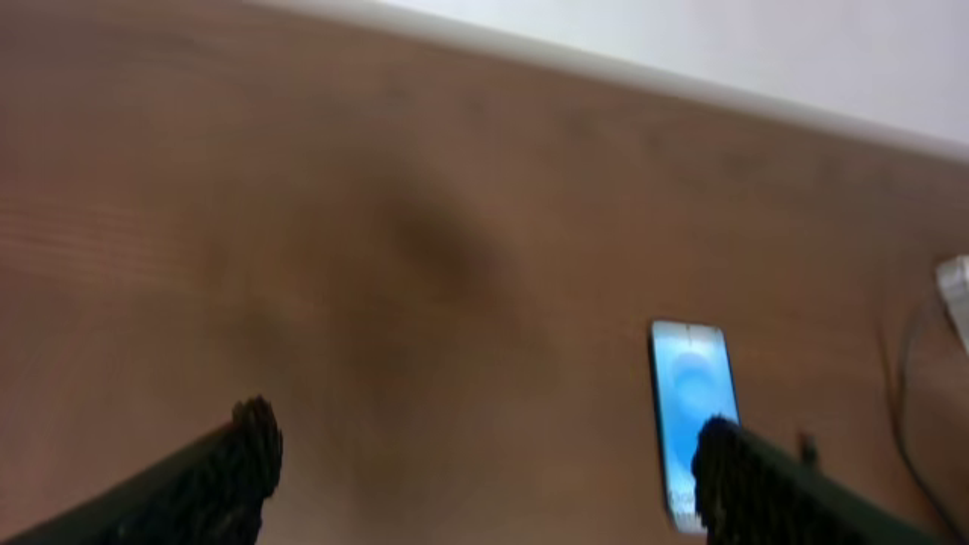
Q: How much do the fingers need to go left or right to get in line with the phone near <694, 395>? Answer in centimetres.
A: right: 17.8
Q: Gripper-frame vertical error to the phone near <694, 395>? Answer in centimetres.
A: down: 20.9
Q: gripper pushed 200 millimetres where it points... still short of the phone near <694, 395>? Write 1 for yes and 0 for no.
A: 1
